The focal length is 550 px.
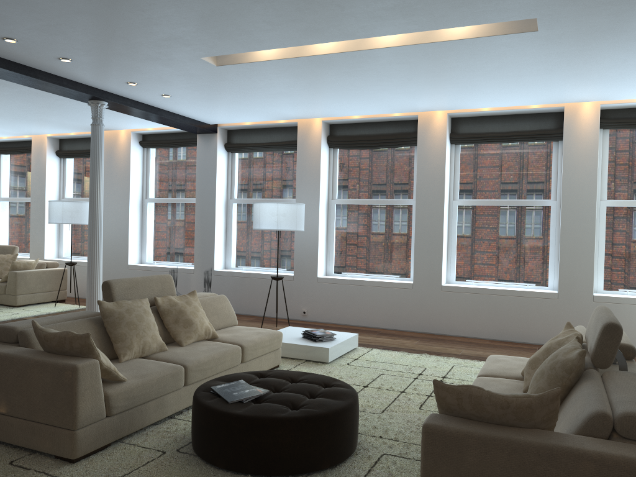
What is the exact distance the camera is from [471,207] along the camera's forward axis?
764 centimetres

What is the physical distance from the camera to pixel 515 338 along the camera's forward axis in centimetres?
710

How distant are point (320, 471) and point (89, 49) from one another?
424 cm

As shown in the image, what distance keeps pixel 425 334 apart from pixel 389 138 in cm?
282

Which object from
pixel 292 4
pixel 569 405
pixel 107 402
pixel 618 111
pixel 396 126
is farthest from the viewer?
pixel 396 126

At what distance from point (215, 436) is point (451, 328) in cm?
493

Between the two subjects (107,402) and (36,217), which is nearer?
(107,402)

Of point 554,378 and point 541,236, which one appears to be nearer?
point 554,378

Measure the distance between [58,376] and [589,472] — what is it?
272 cm

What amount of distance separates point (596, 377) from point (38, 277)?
8684 millimetres

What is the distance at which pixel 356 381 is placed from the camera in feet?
16.3

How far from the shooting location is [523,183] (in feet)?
24.3

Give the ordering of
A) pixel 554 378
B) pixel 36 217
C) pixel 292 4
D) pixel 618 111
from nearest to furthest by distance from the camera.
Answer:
1. pixel 554 378
2. pixel 292 4
3. pixel 618 111
4. pixel 36 217

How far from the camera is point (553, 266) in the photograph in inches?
284

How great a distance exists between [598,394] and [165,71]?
4.99m

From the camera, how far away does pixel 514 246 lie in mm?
7412

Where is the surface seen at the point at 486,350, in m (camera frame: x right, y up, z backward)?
(2.01, -1.33, -6.56)

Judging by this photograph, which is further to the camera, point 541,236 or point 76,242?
point 76,242

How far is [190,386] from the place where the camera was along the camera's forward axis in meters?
4.08

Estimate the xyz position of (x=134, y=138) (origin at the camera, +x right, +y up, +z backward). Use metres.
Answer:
(-3.23, 1.76, -9.69)

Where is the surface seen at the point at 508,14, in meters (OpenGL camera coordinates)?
(1.39, 1.64, -4.02)

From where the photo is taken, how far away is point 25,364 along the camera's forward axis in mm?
3254

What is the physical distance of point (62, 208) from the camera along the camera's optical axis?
861cm
